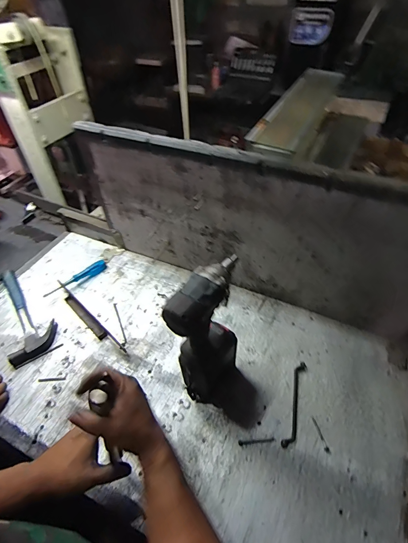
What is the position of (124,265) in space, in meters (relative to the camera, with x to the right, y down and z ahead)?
(-0.252, -0.018, 1.008)

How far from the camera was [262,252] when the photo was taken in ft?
2.569

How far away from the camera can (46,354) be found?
0.792 meters

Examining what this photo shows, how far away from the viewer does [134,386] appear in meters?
0.462

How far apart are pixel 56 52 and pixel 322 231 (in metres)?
1.246

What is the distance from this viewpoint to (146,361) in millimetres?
774

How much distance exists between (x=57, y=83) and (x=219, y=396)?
4.480 ft

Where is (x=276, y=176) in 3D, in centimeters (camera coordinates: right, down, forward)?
(14.2, -18.7, 62.4)

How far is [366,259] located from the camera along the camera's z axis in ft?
2.188

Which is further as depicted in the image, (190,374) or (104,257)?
(104,257)

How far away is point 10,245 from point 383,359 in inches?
47.38

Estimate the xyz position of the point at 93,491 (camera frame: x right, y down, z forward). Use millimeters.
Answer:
(-205, 409, 592)

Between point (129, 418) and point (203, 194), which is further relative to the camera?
point (203, 194)

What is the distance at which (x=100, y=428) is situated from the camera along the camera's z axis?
1.359 feet

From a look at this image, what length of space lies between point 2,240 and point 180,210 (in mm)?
764

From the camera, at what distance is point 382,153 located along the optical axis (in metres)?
1.586

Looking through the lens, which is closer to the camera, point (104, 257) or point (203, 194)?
point (203, 194)

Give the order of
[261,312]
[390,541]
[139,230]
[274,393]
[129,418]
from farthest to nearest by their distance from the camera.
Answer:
[139,230]
[261,312]
[274,393]
[390,541]
[129,418]

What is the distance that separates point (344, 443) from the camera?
633 millimetres

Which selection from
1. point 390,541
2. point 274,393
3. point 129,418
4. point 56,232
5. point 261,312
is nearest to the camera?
point 129,418

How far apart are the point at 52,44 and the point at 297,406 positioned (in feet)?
4.830

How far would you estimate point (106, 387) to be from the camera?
1.419 feet

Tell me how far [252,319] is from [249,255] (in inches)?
6.85
